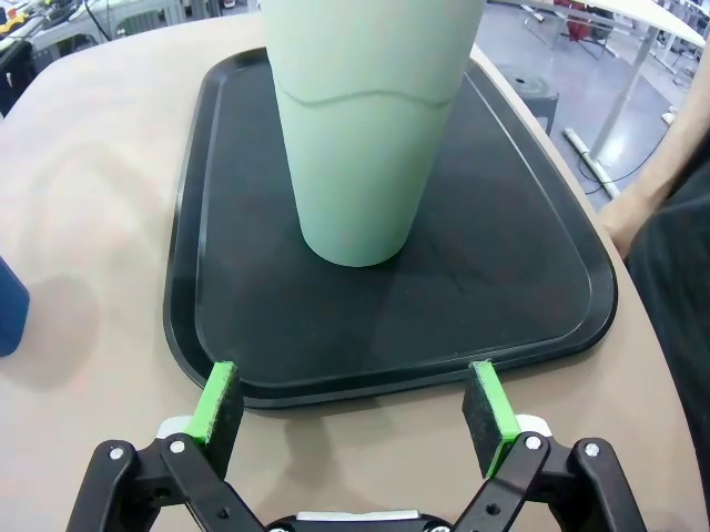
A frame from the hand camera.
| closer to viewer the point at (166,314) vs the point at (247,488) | the point at (247,488) |
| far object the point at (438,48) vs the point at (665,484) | the point at (665,484) |
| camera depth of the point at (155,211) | 25cm |
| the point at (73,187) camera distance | 26cm |
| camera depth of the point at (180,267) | 21cm |
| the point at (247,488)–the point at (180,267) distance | 12cm |
